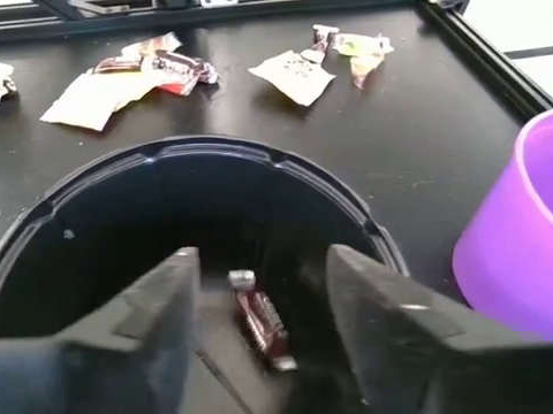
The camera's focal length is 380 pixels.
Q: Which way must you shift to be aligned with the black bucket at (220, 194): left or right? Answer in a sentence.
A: For the black bucket, it's left.
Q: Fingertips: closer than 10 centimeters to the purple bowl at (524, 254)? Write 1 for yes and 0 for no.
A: 0
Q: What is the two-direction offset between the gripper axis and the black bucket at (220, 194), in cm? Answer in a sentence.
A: Move 1.4 centimeters left and 2.2 centimeters down.
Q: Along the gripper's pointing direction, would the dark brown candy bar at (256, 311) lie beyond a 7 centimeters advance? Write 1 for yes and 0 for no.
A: 1
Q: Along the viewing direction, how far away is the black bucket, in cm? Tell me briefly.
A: Depth: 23.9 centimeters.
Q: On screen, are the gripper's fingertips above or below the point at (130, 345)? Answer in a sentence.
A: In the photo, the gripper's fingertips are above the point at (130, 345).
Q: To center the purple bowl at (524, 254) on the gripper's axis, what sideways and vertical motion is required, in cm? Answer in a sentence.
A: Go 16.8 centimeters right and 5.0 centimeters down.
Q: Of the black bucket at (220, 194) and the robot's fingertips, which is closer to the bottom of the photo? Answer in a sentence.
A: The robot's fingertips are closer to the bottom edge than the black bucket at (220, 194).
